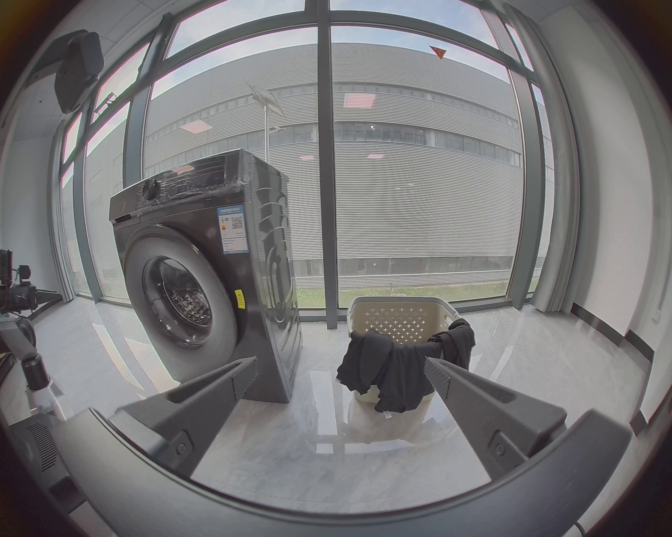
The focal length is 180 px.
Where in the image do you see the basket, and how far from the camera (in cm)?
(401, 319), 71.2 cm

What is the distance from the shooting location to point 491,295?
117.6cm

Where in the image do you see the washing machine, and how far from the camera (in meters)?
[202, 274], 0.371 meters

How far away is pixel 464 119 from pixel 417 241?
2.825ft

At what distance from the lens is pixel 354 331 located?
1.600ft

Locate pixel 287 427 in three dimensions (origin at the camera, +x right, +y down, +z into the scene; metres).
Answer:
(-0.172, 0.554, 0.497)

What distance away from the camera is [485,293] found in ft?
3.842

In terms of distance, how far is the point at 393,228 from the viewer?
1.023m

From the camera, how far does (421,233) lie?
3.379 feet

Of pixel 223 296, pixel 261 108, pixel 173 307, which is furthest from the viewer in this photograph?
pixel 261 108

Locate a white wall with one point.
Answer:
(617, 244)

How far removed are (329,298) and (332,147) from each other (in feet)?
2.529

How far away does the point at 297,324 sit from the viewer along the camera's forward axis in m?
0.824

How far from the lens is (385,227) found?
1.021 m

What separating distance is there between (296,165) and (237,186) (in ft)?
2.251

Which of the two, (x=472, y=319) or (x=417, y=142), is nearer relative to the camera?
(x=417, y=142)

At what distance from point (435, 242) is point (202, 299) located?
1217mm

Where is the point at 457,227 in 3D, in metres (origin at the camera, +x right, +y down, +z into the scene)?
(0.767, -0.262, 1.013)

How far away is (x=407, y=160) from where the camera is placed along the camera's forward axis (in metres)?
0.894

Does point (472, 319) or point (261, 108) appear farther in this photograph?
point (472, 319)
